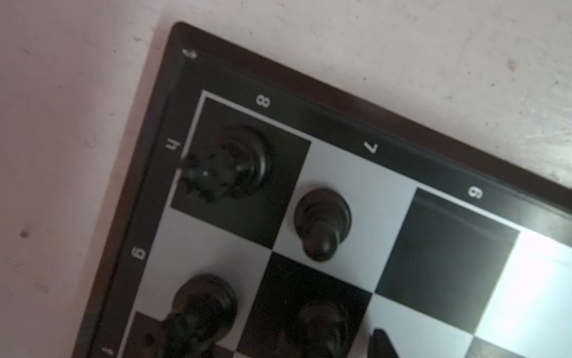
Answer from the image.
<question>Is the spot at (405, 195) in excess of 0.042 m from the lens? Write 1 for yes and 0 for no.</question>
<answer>1</answer>
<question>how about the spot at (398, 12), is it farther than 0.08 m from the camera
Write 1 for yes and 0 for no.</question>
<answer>1</answer>
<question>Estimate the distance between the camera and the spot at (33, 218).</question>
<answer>~0.130 m</answer>
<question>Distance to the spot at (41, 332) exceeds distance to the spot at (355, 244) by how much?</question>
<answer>~0.039 m</answer>
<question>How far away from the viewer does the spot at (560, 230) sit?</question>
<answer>~0.090 m</answer>
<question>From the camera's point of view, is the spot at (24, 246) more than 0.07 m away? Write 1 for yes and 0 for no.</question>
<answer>1</answer>
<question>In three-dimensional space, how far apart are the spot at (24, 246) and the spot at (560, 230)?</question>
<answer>~0.172 m</answer>
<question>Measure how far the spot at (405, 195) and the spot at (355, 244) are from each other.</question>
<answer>~0.019 m</answer>
